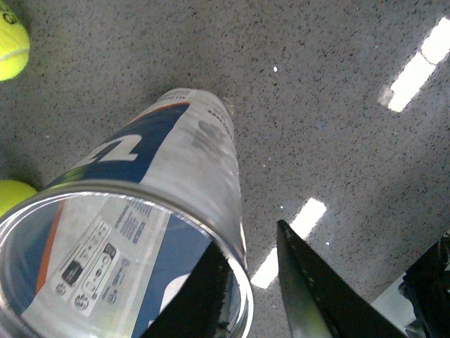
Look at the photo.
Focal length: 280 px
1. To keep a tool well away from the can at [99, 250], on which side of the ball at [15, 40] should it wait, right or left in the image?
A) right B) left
B
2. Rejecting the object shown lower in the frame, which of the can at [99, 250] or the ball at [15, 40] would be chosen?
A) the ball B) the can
A
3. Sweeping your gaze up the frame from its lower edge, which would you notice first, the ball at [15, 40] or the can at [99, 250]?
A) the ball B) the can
B
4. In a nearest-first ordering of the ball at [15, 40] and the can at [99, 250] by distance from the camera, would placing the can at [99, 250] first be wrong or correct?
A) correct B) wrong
A
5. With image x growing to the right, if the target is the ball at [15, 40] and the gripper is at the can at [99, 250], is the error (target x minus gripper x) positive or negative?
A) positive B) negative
B
